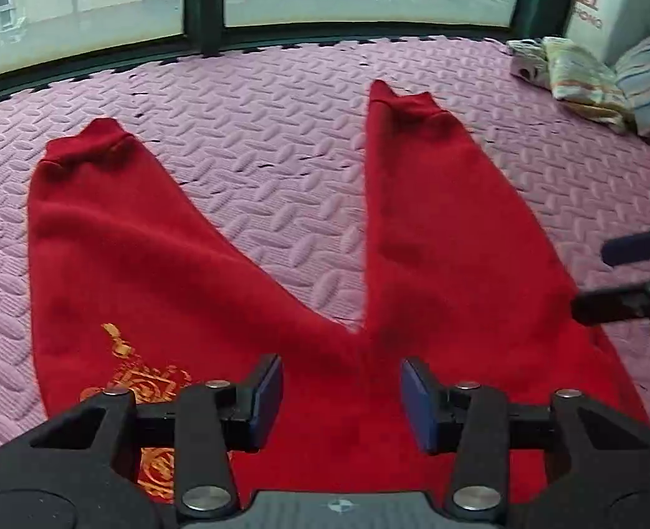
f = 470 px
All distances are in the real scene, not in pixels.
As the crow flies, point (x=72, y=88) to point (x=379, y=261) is 44.3 centimetres.
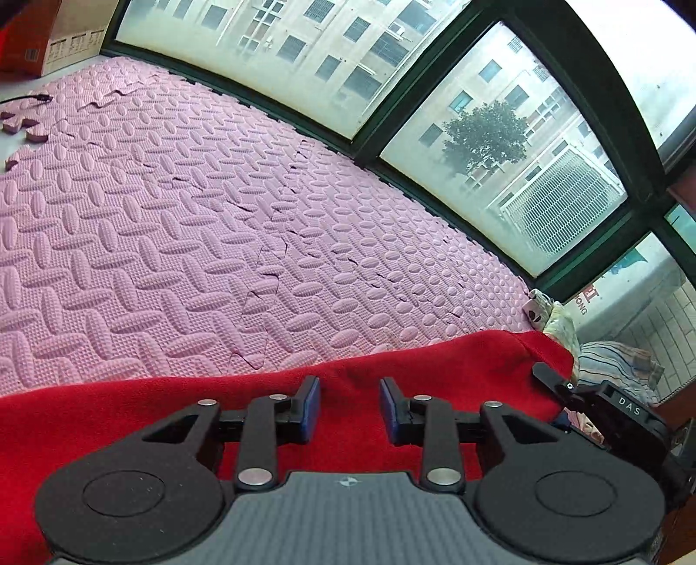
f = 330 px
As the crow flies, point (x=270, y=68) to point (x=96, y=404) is 57.8 centimetres.
